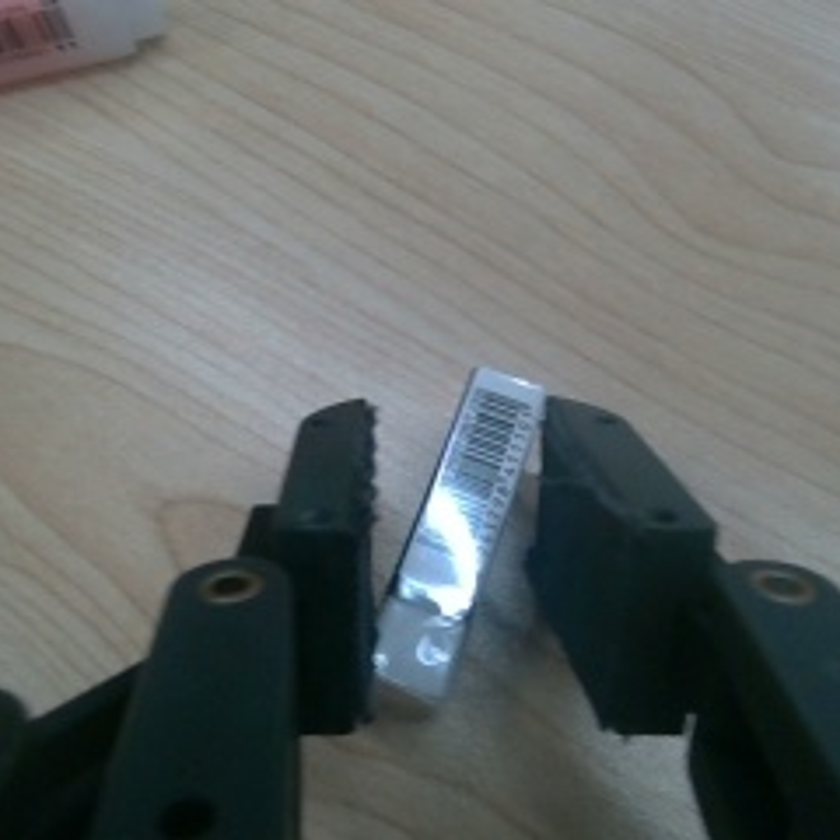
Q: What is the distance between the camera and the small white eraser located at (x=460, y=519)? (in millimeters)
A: approx. 96 mm
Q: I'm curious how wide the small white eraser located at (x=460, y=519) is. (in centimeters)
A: approx. 1 cm
